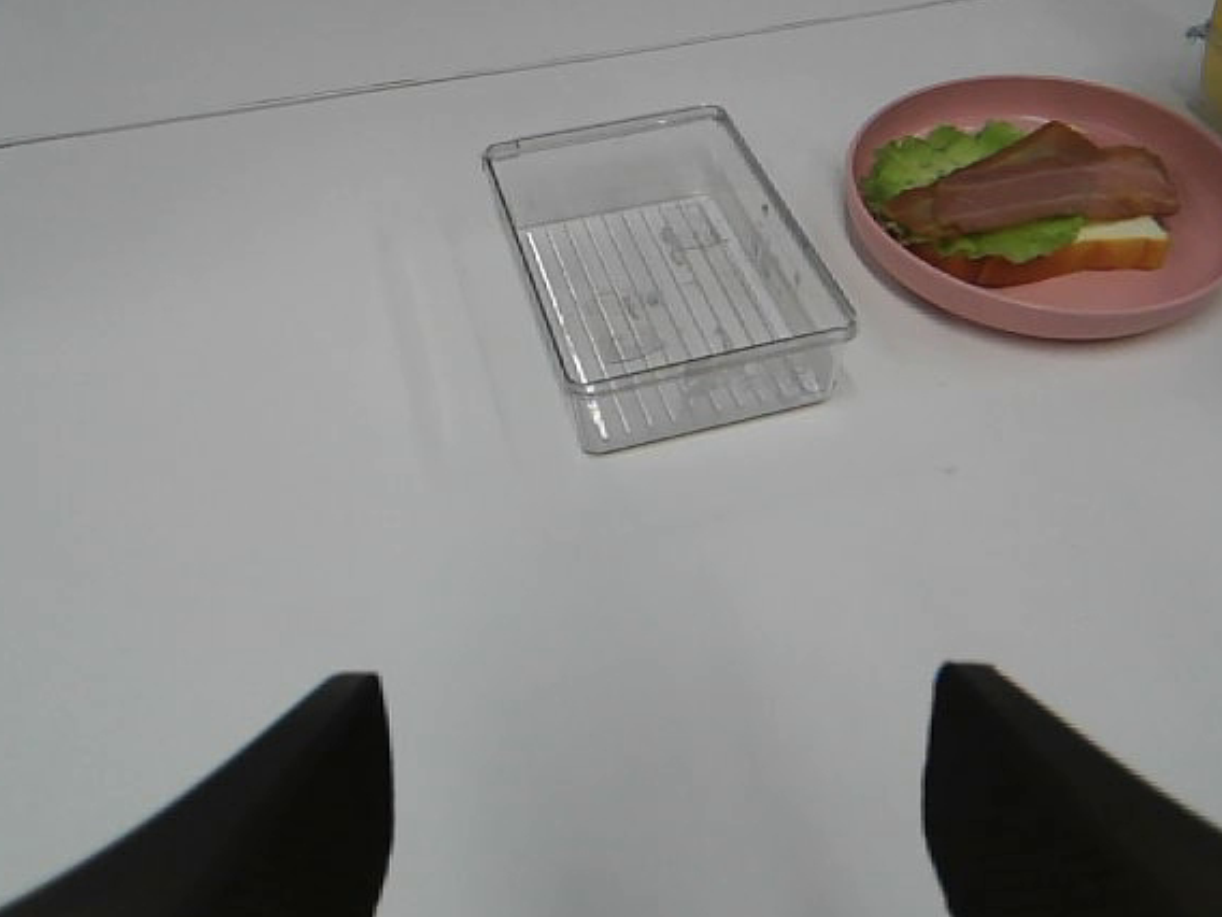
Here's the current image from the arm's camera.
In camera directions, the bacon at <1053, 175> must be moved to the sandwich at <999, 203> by 0.030 metres to the left, 0.016 metres down and 0.009 metres back.
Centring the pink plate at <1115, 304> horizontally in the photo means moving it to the left.
